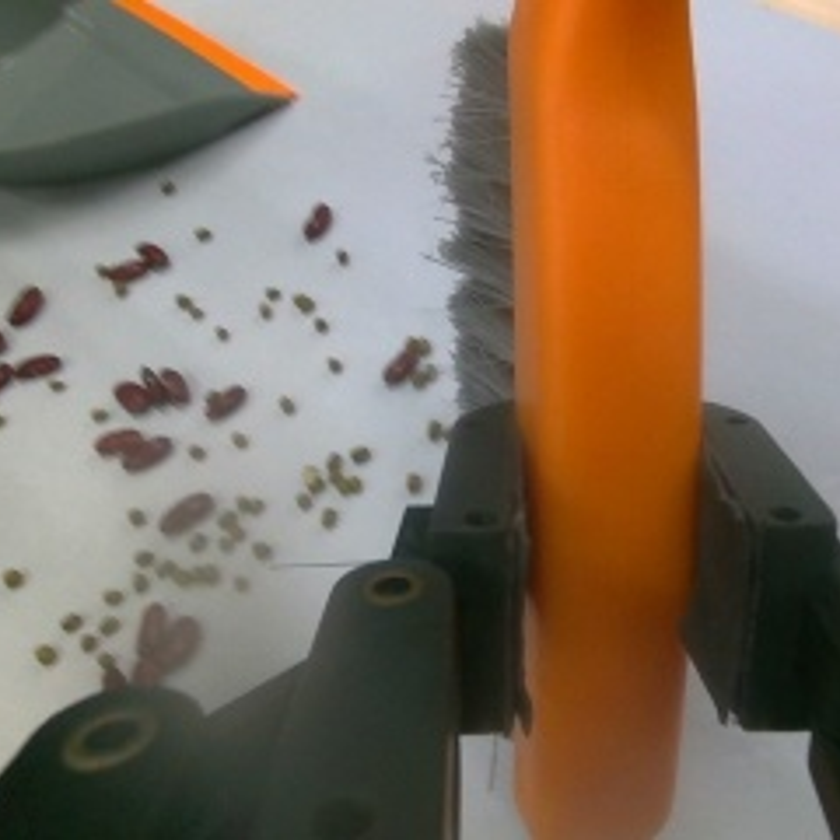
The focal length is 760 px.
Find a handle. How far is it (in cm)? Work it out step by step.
Pixel: (603, 264)
Opposite edges: (521, 420), (699, 419)
Span in the image = √((699 - 521)² + (420 - 419)²) = 178 px
Physical span ≈ 2.1 cm
Distance from the camera = focal length · physical span / span in the image = 760 · 2.1 / 178 = 9.0 cm
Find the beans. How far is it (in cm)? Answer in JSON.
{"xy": [148, 456], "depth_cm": 24.3}
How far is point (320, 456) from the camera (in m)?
0.24
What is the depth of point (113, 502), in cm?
23.7
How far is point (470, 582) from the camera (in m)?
0.07
